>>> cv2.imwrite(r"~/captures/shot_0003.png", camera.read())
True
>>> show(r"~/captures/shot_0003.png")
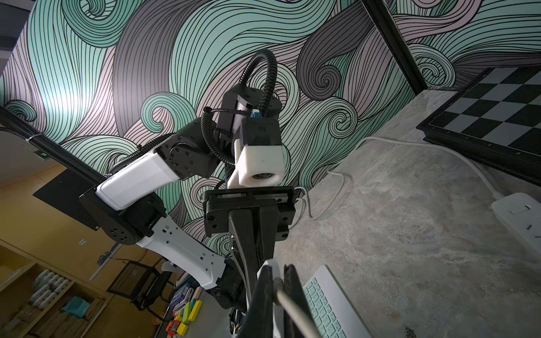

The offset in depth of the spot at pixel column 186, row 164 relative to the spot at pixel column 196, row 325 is -41.5cm.
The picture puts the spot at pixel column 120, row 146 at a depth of 68.2cm.
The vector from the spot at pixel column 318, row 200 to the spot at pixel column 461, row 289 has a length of 39.1cm.
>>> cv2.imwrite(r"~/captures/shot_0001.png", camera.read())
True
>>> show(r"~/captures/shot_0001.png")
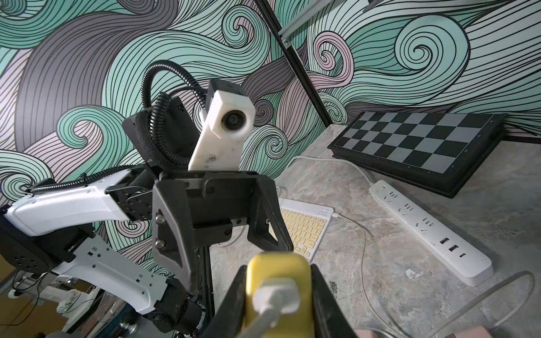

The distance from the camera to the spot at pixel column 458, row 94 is 41.3cm.
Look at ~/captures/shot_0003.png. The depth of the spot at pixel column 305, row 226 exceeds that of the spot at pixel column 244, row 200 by 39.6cm.
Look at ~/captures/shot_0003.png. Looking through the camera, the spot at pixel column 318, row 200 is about 63.5cm away.
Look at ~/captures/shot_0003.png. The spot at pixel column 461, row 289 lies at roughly 26.5cm from the camera.
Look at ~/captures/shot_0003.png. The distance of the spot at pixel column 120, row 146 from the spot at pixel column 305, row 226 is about 70.2cm.
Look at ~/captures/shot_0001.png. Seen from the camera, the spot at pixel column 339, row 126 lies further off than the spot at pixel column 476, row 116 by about 39.3cm.
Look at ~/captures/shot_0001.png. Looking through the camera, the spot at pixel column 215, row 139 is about 17.5cm away.
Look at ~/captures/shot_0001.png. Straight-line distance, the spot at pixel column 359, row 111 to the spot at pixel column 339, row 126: 10.4cm.
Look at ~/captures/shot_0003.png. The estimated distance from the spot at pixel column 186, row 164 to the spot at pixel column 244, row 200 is 12.2cm.
